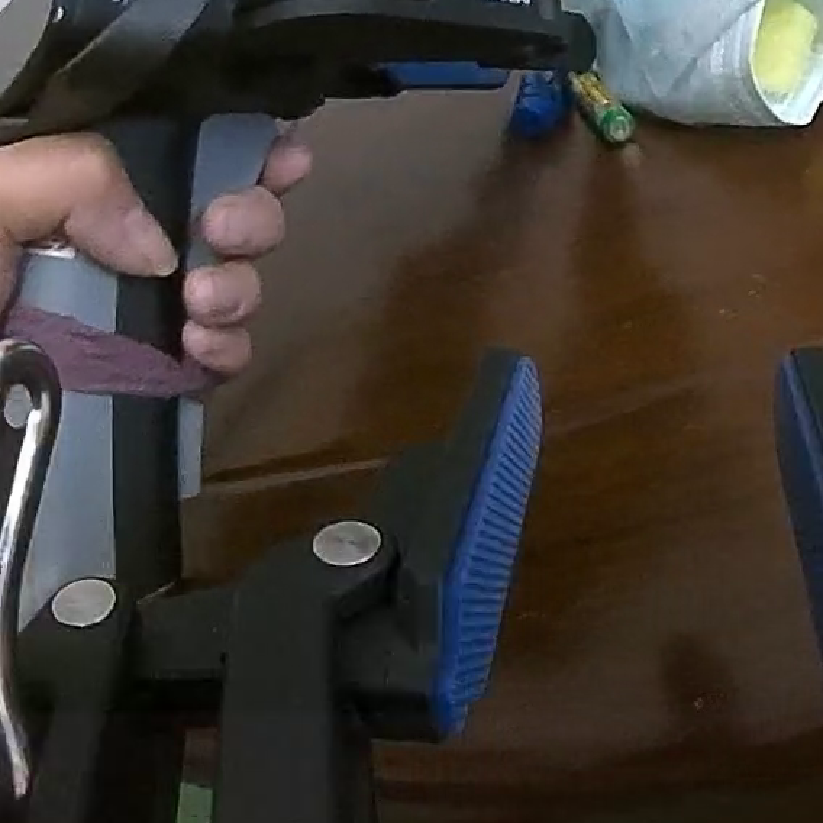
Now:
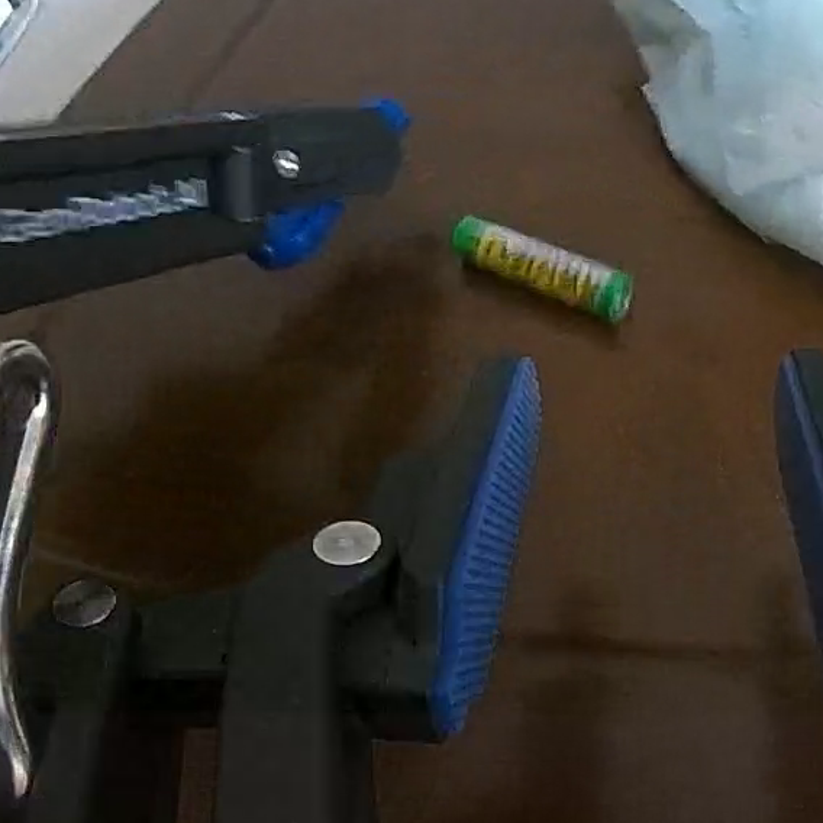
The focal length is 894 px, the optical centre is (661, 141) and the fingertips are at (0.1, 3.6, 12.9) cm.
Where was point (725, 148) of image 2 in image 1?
[645, 72]
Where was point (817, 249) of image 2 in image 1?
[726, 112]
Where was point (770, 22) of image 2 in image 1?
out of view
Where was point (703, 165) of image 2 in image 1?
[634, 92]
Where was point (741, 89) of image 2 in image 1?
[644, 28]
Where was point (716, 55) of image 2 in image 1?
[622, 14]
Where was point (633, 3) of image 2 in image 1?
[561, 7]
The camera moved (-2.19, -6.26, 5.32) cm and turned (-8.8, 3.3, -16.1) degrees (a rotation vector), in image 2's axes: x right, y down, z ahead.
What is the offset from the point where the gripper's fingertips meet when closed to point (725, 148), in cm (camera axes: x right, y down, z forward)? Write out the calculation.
Match in image 1: (645, 72)
Lens distortion: small
Without the rotation = (645, 72) rotated by (8.8, -3.3, 16.1) degrees = (633, -77)
Disparity in y = -77 - 148 = -225 px
Pixels from centre = -77 - 141 = -218 px
Depth = (focal length · move down - pixels from centre · move ahead) / disparity = (894 · (-6.26) - (-218) · 5.32) / (-225) = (-5596.44 - (-1159.76)) / (-225) = -4436.68 / (-225) = 19.7 cm
Right of the camera = (x - centre x) · depth / focal length = (725 - 661) · 19.7 / 894 = 1.4 cm
Down from the camera = (y - centre y) · depth / focal length = (148 - 141) · 19.7 / 894 = 0.2 cm
Offset = (right, down, depth) - fingertips = (1.4, 0.2, 19.7) - (0.1, 3.6, 12.9) = (1.3, -3.4, 6.8) cm
If I closed now, would that point be between the fingertips? no
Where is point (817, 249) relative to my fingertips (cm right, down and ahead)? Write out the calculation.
Match in image 1: (726, 112)
Lens distortion: small
Without the rotation = (726, 112) rotated by (8.8, -3.3, 16.1) degrees = (701, -13)
Disparity in y = -13 - 249 = -262 px
Pixels from centre = -13 - 141 = -154 px
Depth = (focal length · move down - pixels from centre · move ahead) / disparity = (894 · (-6.26) - (-154) · 5.32) / (-262) = (-5596.44 - (-819.28)) / (-262) = -4777.16 / (-262) = 18.2 cm
Right of the camera = (x - centre x) · depth / focal length = (817 - 661) · 18.2 / 894 = 3.2 cm
Down from the camera = (y - centre y) · depth / focal length = (249 - 141) · 18.2 / 894 = 2.2 cm
Offset = (right, down, depth) - fingertips = (3.2, 2.2, 18.2) - (0.1, 3.6, 12.9) = (3.1, -1.4, 5.3) cm
If I closed now, would that point be between the fingertips? no
